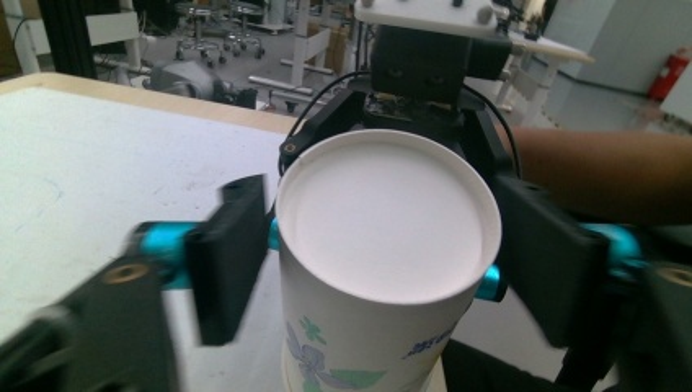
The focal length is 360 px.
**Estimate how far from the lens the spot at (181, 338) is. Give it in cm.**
~20.8 centimeters

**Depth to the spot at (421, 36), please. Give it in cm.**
~15.0 centimeters

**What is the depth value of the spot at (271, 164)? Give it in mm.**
~406 millimeters

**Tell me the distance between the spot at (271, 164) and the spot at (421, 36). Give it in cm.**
~28.3 centimeters

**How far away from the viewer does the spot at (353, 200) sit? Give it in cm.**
~9.3 centimeters

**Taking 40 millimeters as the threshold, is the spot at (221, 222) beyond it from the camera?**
yes

